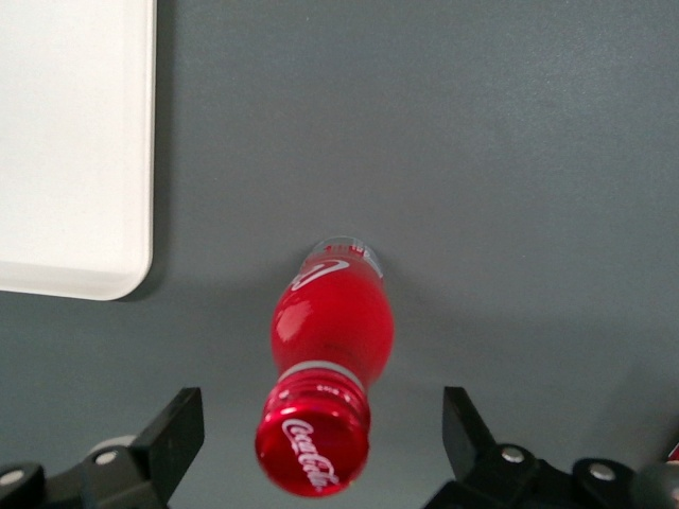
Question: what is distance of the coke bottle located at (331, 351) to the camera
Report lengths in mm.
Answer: 118 millimetres

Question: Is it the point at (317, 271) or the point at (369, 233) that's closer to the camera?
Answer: the point at (317, 271)

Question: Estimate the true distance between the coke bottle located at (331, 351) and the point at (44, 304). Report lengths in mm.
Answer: 266 millimetres

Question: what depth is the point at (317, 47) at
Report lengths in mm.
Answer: 254 millimetres

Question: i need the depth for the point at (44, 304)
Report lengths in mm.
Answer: 284 millimetres

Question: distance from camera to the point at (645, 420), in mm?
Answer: 296 millimetres

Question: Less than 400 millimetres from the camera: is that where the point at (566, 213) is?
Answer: yep

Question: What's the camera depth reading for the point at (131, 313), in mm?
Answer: 285 millimetres

